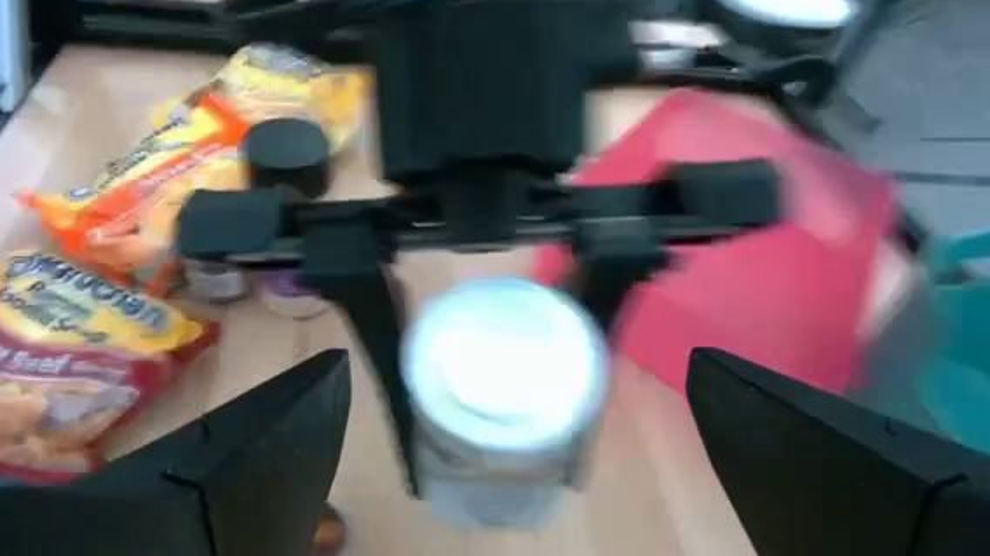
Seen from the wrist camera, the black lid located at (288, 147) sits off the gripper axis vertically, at 1.6 centimetres up.
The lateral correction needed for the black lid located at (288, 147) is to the left.
